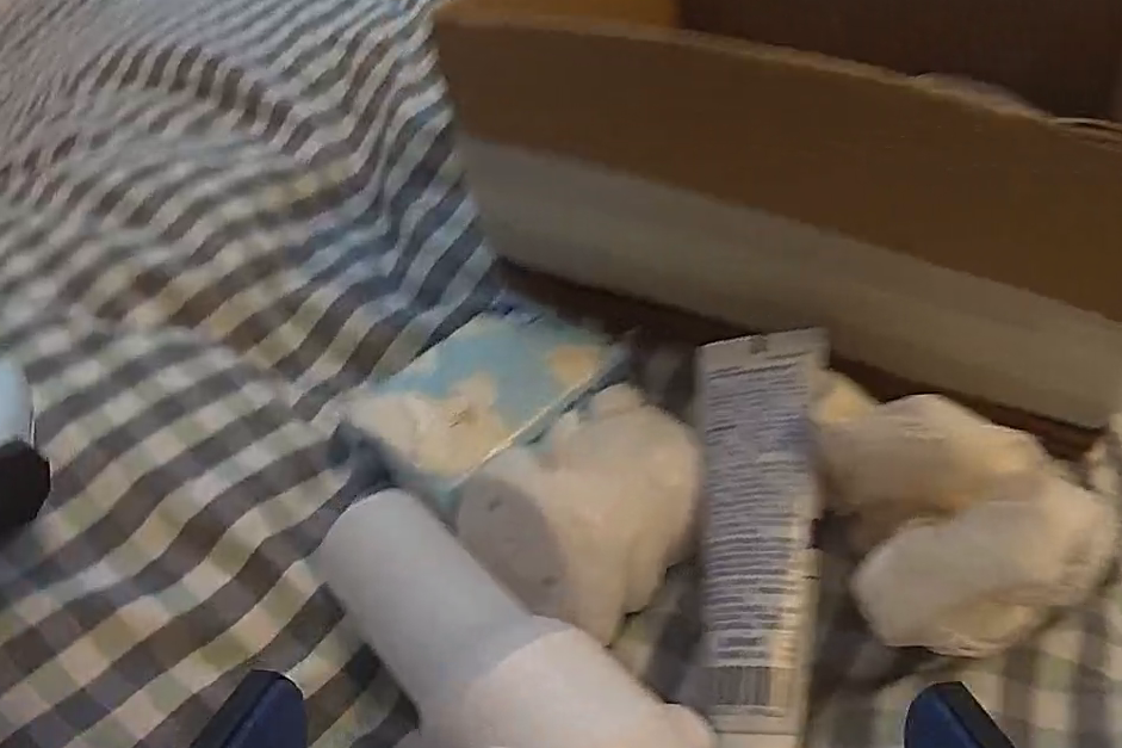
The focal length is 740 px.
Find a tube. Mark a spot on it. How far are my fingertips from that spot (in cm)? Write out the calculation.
Where the fingertips would meet: pixel (614, 675), depth ~ 12.9 cm
Tube: pixel (754, 554), depth ~ 16.3 cm
Ahead = object depth - fingertip depth = 16.3 - 12.9 = 3.4 cm
Right of the fingertips ~ 3.2 cm
Down from the fingertips ~ -1.8 cm
Straight-line distance = sqrt(ahead**2 + right**2 + down**2) = sqrt(3.4**2 + 3.2**2 + (-1.8)**2) = 5.0 cm
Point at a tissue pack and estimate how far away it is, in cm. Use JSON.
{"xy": [491, 399], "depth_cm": 20.0}
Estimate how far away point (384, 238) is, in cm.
28.8
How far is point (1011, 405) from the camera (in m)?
0.187
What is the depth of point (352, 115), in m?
0.316
